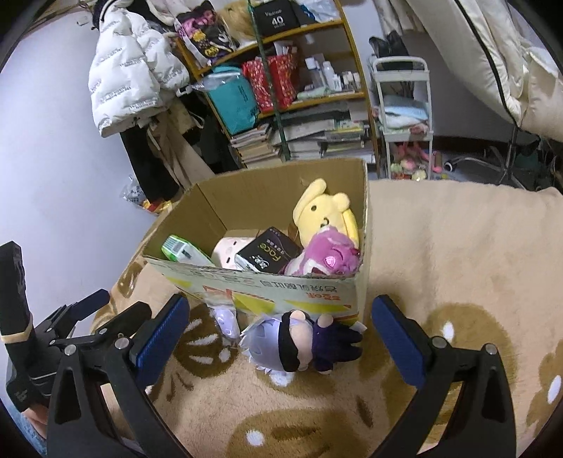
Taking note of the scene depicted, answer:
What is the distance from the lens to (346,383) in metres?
0.170

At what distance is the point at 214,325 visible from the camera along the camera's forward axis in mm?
265

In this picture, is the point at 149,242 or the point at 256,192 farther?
the point at 256,192

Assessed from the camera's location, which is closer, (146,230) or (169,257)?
(169,257)

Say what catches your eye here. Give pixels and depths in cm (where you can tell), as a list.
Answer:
- white trolley (405,116): 60.1 cm
- black carton (267,254): 23.6 cm
- white jacket (130,67)
- black blindfold (286,343): 17.1 cm

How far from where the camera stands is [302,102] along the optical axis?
79.3 centimetres

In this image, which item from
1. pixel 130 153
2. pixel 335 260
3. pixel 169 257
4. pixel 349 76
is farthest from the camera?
pixel 130 153

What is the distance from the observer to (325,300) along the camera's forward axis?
15.6 centimetres

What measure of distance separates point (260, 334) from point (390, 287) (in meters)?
0.152

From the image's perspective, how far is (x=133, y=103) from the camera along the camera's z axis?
0.558 meters

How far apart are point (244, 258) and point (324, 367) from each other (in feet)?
0.452

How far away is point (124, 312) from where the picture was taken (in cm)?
12.6

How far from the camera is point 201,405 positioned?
0.191 meters

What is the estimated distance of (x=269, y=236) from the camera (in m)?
0.253

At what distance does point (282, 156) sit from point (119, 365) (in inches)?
42.23

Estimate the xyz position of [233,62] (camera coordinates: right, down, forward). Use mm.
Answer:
(-205, -750, 719)

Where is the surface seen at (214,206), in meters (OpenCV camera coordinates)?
(-0.106, -0.045, 0.337)

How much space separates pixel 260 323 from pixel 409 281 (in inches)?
6.73
